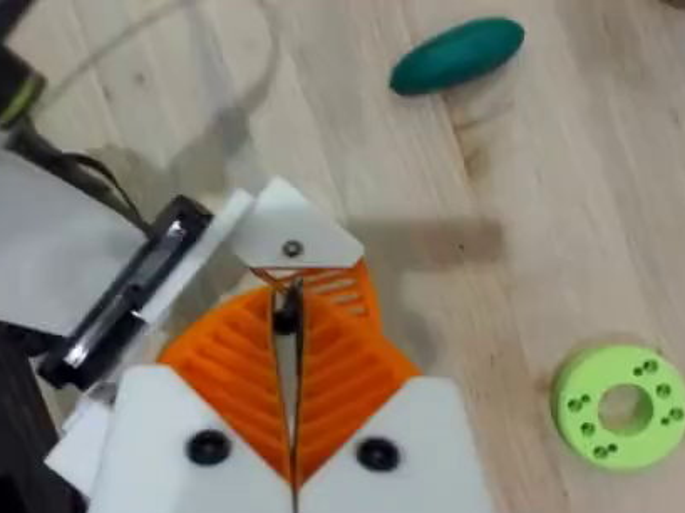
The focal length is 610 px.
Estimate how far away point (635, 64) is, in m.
0.42
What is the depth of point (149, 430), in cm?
14.5
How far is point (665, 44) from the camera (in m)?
0.42
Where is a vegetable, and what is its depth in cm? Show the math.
Location: (458, 54)
Edges: (389, 84), (523, 28)
Apparent span = √((523 - 389)² + (84 - 28)²) = 145 px
Actual span ≈ 9.3 cm
Depth = focal length × actual span / apparent span = 610 × 9.3 / 145 = 39.1 cm
